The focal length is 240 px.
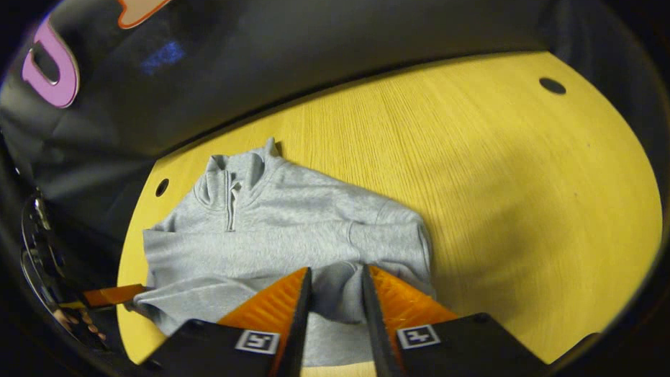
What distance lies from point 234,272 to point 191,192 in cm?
21.0

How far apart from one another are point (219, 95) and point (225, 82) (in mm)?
35

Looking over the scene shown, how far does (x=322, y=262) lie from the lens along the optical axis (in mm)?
218

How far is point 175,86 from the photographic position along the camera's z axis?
0.276 metres

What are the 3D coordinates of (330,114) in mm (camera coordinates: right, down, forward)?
(-7, -142, 373)

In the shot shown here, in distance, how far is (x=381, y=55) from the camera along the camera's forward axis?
11.68 inches

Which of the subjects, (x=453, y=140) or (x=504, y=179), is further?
(x=453, y=140)

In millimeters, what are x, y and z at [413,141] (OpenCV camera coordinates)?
(103, -68, 284)

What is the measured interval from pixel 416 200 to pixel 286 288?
0.175 m

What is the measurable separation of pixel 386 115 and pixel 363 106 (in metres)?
0.050

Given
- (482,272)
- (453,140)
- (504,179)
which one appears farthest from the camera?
(453,140)

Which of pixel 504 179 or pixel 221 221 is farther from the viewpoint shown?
pixel 221 221

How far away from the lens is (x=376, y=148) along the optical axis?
0.301 meters

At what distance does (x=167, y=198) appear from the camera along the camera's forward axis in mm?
426

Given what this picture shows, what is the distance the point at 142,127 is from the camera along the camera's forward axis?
1.091 ft

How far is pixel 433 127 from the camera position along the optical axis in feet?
0.931

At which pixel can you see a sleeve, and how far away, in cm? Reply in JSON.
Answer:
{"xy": [273, 244], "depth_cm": 25.2}

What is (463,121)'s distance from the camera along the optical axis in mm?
270
